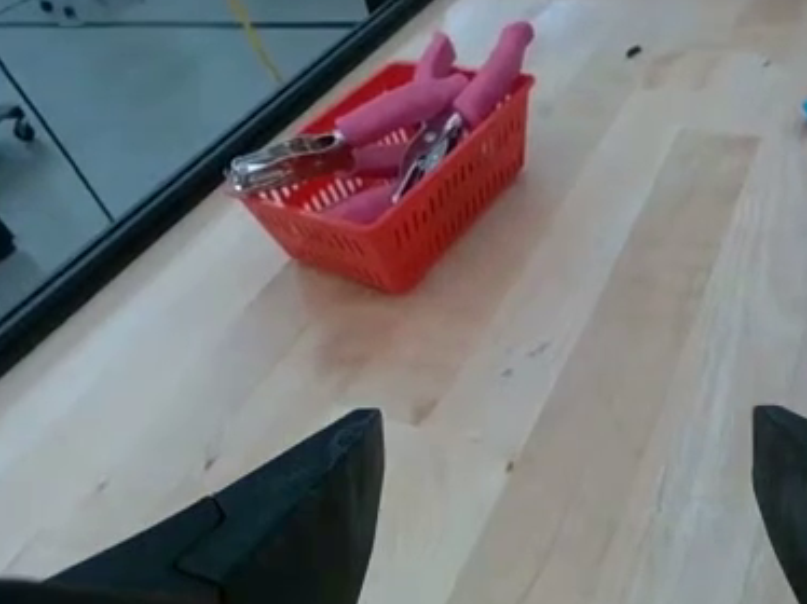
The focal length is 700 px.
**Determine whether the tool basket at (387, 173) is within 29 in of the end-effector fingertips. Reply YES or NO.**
YES.

